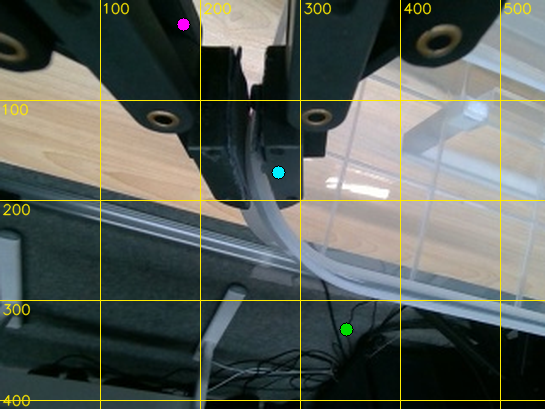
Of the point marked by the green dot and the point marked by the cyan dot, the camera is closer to the point marked by the cyan dot.
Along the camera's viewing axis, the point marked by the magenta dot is 0.07 meters out.
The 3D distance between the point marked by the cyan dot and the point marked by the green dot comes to 1.63 meters.
